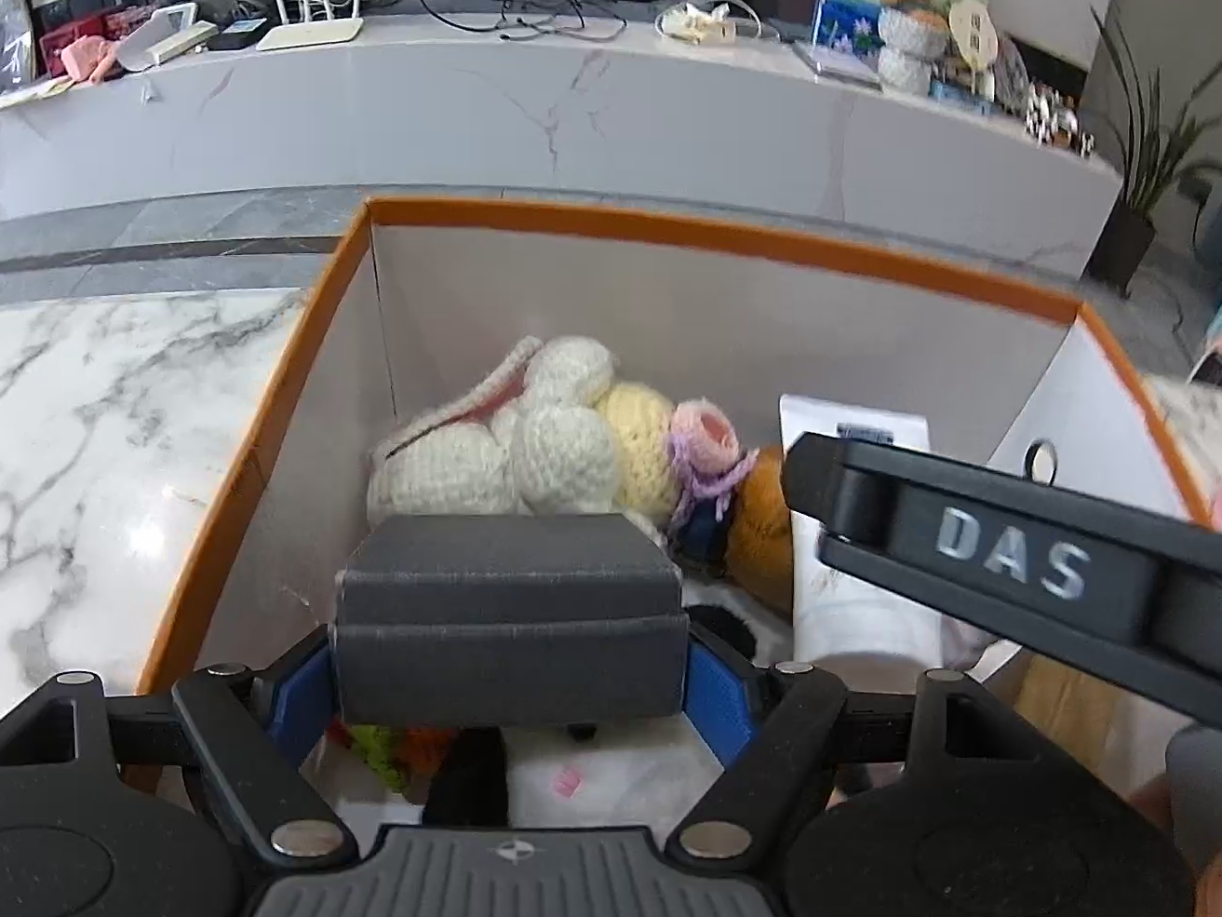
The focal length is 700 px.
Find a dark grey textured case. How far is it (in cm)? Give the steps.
Location: (461, 620)
Endpoints: (335, 622), (685, 620)
Span in the image = √((685 − 335)² + (622 − 620)²) = 350 px
True span ≈ 6.3 cm
Distance = focal length × true span ÷ span in the image = 700 × 6.3 ÷ 350 = 12.6 cm
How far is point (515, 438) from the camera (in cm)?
22.3
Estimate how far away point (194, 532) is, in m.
0.276
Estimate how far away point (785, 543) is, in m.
0.213
